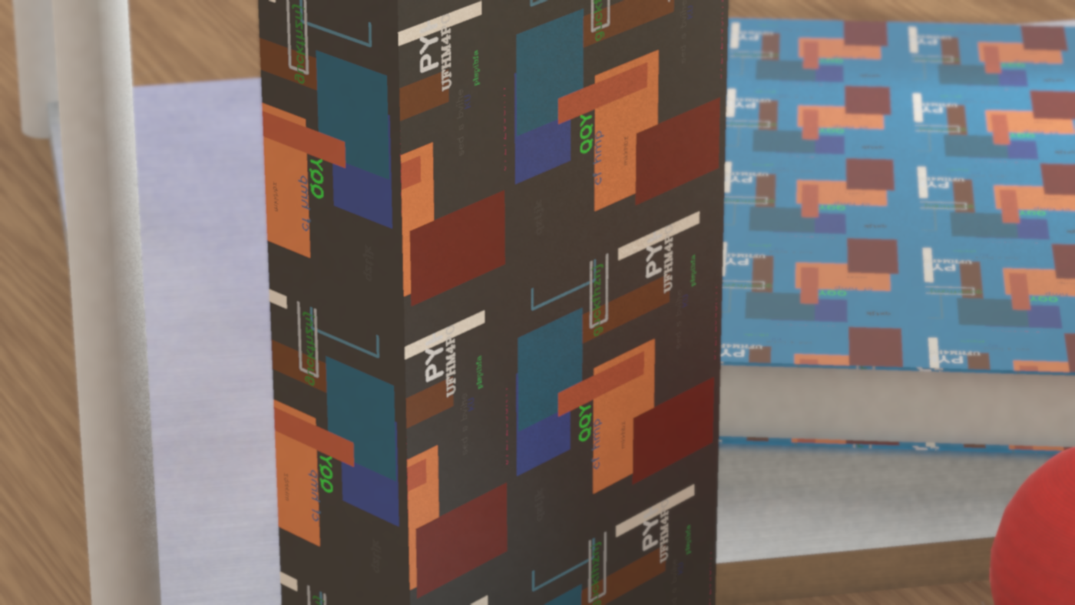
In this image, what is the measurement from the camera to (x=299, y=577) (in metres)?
0.693

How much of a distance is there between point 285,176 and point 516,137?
0.044 m

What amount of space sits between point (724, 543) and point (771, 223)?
0.130m

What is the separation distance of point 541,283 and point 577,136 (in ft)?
0.096

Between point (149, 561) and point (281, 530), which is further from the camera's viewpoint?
point (149, 561)

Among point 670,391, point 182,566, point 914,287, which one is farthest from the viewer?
point 914,287

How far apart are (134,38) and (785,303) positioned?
1.069ft

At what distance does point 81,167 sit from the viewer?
71.3 cm

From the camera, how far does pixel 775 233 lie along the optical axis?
89.6 cm

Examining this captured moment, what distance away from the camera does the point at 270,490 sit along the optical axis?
0.819 meters

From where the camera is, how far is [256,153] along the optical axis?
3.278ft

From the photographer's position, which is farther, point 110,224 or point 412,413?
point 110,224

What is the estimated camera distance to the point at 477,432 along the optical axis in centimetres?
67.1

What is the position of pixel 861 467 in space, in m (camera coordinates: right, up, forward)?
(0.076, -0.039, 0.829)

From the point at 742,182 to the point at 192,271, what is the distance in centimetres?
14.7

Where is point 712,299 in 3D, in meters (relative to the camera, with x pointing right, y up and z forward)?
(0.035, 0.001, 0.714)

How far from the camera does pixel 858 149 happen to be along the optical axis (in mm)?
945

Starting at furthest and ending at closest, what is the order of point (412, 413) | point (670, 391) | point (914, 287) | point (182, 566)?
1. point (914, 287)
2. point (182, 566)
3. point (670, 391)
4. point (412, 413)

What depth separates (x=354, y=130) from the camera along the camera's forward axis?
0.638 meters

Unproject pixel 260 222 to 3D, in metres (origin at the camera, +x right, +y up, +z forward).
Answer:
(-0.075, 0.022, 0.956)

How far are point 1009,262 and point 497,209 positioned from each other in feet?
0.845

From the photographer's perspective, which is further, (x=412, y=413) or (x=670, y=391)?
(x=670, y=391)

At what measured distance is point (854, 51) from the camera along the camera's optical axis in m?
1.010
